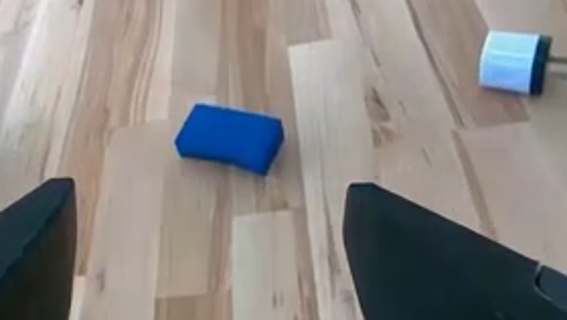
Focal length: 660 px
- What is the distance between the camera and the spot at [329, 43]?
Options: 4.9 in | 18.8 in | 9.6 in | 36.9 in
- 18.8 in
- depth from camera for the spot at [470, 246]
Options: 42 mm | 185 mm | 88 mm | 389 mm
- 88 mm
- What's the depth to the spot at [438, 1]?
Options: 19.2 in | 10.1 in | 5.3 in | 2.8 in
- 19.2 in
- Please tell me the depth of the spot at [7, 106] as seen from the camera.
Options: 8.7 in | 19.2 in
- 19.2 in
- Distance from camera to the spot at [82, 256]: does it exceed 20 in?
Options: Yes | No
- No
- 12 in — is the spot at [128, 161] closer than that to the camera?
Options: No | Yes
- No
